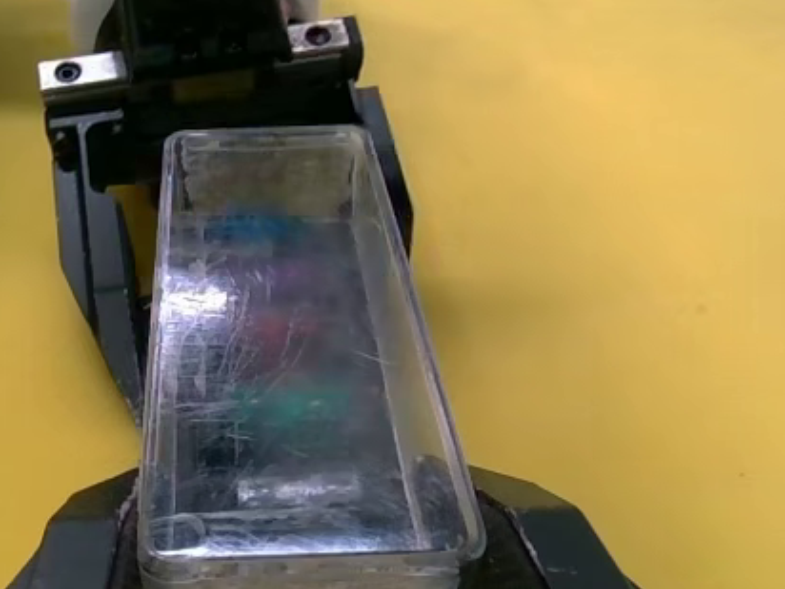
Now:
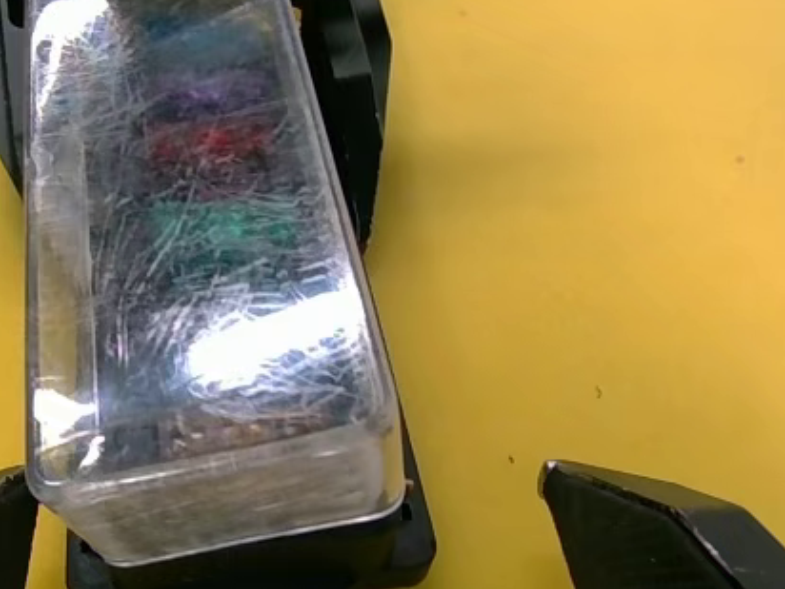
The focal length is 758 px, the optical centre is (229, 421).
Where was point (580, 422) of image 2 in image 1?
hidden
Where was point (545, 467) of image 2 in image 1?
moved
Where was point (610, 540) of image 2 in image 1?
on the gripper
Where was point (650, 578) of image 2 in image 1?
on the gripper
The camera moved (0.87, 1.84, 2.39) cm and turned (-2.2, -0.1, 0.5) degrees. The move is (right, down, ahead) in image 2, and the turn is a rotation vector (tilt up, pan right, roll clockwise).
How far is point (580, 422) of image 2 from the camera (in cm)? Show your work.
In image 1: hidden, so can't triangulate
Depth ≈ 11.8 cm
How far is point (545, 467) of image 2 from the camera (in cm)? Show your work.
In image 1: it moved, so can't triangulate
Depth ≈ 9.8 cm
